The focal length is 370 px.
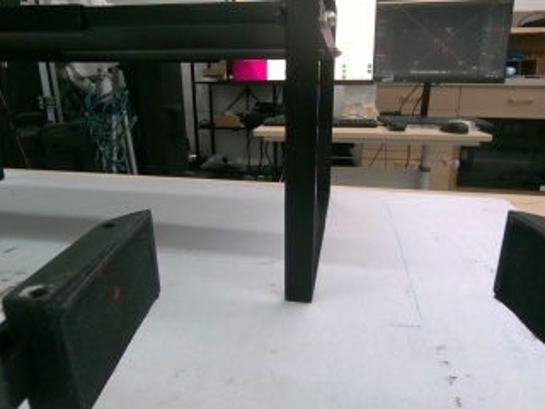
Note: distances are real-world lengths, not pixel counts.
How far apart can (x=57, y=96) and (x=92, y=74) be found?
1.109ft

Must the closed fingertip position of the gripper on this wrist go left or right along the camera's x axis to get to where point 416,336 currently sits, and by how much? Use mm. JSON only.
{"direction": "right", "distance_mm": 53}

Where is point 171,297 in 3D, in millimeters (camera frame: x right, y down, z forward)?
(-56, 51, 208)

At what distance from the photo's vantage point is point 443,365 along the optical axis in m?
0.152

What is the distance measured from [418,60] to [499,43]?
0.306 m

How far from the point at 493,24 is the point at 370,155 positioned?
3.274ft

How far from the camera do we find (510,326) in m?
0.175

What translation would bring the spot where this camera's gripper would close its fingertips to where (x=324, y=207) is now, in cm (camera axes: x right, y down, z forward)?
(3.5, -0.4, 23.5)

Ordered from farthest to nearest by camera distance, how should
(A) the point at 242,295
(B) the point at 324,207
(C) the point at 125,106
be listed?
(C) the point at 125,106, (B) the point at 324,207, (A) the point at 242,295

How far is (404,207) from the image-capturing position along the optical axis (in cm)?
35.5

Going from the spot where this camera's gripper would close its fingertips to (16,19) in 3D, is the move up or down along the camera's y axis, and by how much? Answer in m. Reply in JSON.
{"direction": "up", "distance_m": 0.098}

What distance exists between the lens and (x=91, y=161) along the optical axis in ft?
6.628

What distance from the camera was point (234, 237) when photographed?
11.32 inches

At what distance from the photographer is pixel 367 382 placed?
14.5 centimetres

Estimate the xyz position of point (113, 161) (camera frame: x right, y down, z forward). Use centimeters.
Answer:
(-92.7, -25.5, 220.8)

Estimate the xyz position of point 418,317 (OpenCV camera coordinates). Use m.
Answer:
(0.074, 0.058, 0.184)

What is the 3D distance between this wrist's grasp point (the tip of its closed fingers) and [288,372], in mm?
75

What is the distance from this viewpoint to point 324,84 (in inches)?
14.10

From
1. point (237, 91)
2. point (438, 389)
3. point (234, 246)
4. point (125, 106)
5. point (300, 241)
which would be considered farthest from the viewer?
point (237, 91)

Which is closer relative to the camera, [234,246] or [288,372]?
[288,372]

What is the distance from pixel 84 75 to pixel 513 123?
272.0 cm

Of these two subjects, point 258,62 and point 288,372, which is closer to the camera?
point 288,372

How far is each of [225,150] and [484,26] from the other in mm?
2399

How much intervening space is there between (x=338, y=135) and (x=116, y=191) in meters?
0.900

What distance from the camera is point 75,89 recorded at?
8.000 feet

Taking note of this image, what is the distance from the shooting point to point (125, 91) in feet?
7.591

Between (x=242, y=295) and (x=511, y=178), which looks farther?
(x=511, y=178)
